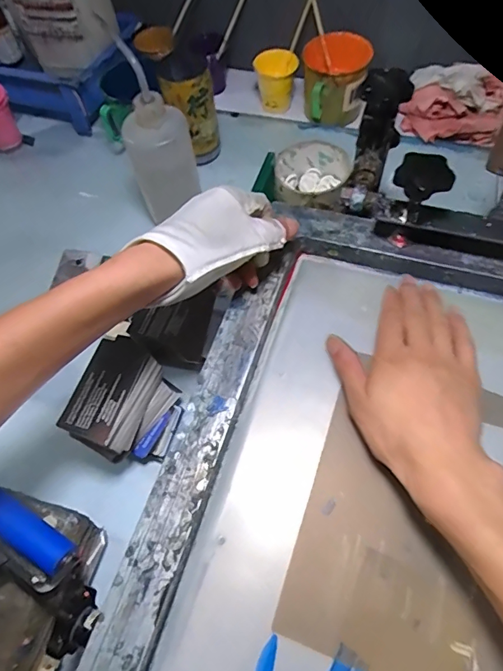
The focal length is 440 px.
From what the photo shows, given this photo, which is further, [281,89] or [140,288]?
[281,89]

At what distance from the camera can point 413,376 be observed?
0.332 meters

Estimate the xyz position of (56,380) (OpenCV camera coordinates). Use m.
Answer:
(-0.221, 0.051, 0.500)

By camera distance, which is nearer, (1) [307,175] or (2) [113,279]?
(2) [113,279]

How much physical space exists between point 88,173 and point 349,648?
2.407 feet

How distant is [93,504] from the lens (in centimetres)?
45.9

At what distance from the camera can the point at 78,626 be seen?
0.319m

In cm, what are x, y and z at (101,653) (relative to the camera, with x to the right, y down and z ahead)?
(-9.5, 20.2, 27.9)

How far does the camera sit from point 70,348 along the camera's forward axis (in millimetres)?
303

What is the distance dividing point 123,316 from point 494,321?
0.318 meters

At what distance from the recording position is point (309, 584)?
31.1 centimetres

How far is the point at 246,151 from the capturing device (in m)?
0.729

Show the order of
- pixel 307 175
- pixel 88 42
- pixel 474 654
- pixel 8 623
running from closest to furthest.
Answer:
1. pixel 474 654
2. pixel 8 623
3. pixel 307 175
4. pixel 88 42

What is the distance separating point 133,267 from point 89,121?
1.727 feet

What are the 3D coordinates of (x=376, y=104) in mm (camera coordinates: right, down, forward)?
(112, -207, 394)

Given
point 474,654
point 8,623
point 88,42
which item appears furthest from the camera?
point 88,42

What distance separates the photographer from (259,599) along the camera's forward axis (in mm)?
328

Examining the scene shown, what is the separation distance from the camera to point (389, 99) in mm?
390

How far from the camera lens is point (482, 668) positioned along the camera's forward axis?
28.0 centimetres

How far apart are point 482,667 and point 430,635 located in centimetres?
3.4

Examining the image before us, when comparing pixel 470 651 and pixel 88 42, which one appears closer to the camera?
pixel 470 651

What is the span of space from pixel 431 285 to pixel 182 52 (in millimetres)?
565

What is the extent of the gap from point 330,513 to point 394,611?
73 millimetres
